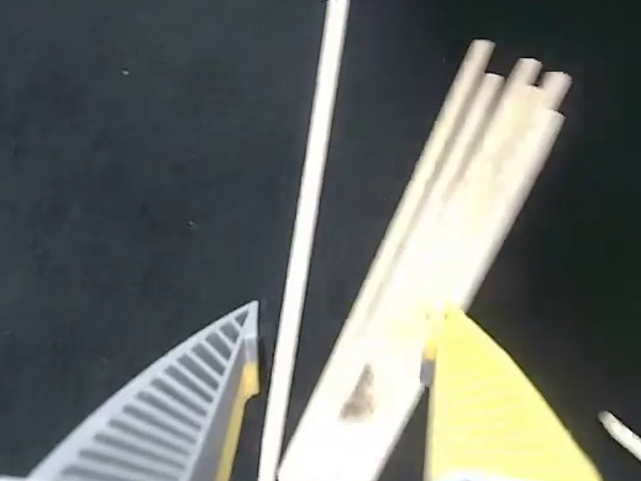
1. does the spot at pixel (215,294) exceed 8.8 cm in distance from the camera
Yep
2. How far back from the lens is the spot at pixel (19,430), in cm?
~19.4 cm
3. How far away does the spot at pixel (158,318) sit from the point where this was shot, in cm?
~20.4 cm
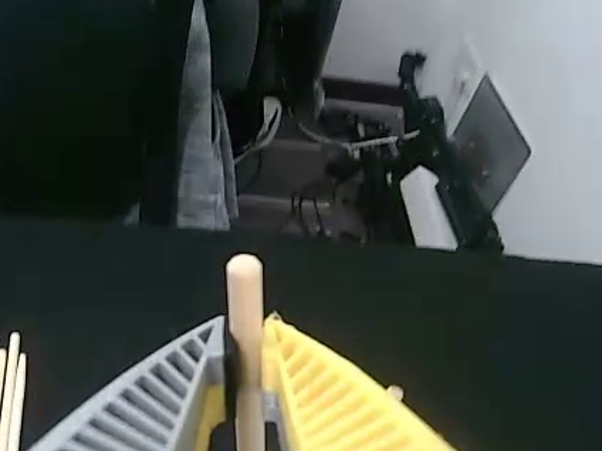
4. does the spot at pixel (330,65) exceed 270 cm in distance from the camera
Nope
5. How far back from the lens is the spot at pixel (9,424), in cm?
~36.6 cm
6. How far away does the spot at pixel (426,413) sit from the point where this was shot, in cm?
~43.8 cm
